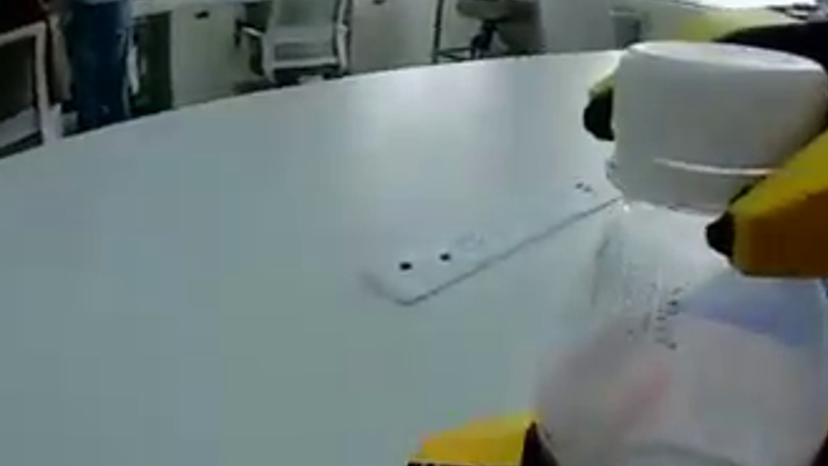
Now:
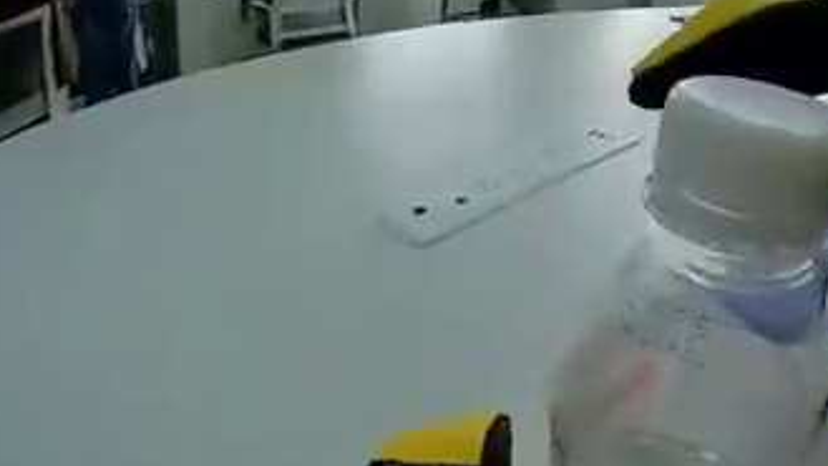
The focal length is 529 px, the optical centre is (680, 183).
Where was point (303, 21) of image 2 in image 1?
[295, 51]
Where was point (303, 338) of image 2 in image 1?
[290, 393]
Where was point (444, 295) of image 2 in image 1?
[429, 354]
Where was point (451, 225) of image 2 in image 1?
[436, 282]
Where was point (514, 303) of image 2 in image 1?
[500, 363]
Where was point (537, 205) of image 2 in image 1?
[523, 260]
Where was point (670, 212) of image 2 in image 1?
moved
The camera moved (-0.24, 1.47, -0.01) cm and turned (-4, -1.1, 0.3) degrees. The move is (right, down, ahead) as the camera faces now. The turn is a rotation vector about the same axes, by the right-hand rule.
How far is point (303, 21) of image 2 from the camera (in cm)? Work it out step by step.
In image 1: (295, 51)
Lens distortion: too large to triangulate
Depth by eye: about 212.8 cm
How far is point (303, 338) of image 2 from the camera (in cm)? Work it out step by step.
In image 1: (290, 393)
Lens distortion: too large to triangulate
Depth by eye: about 21.3 cm
